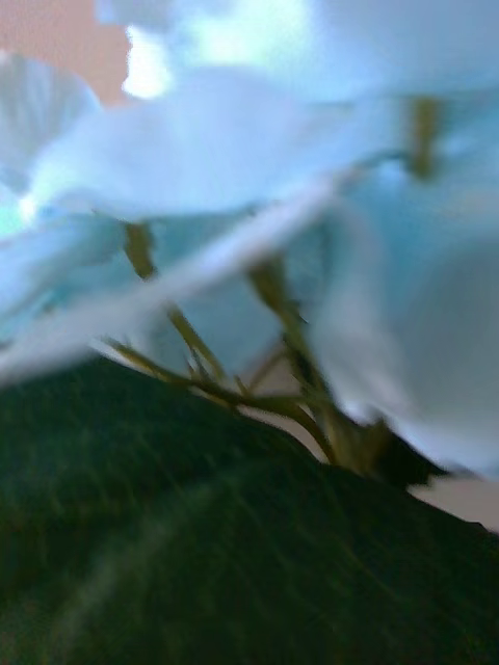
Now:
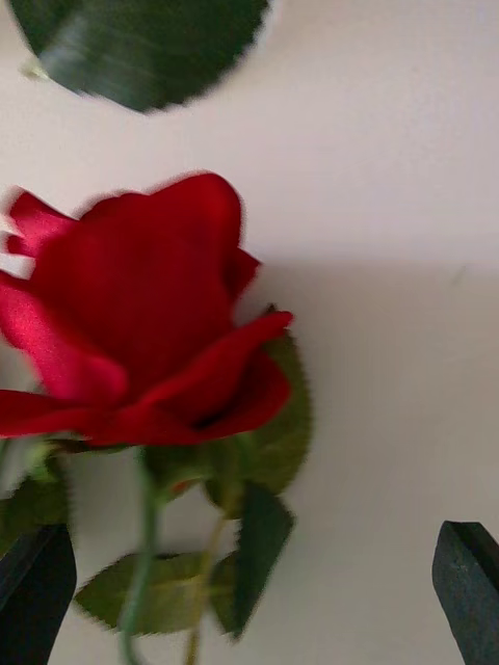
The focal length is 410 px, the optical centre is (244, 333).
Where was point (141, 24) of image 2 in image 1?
out of view
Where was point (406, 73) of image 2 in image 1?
out of view
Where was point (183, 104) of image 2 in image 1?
out of view
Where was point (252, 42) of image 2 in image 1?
out of view
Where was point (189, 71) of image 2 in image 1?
out of view
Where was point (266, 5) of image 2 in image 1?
out of view
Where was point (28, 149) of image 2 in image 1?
out of view
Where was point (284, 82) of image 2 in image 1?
out of view
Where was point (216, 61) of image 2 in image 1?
out of view
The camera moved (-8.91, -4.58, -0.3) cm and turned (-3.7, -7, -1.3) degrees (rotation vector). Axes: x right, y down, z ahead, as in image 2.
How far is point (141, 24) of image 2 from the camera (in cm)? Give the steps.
Match in image 1: out of view, so can't triangulate
Estimated depth ≈ 13.4 cm
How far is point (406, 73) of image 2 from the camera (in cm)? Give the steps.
Match in image 1: out of view, so can't triangulate
Estimated depth ≈ 13.1 cm
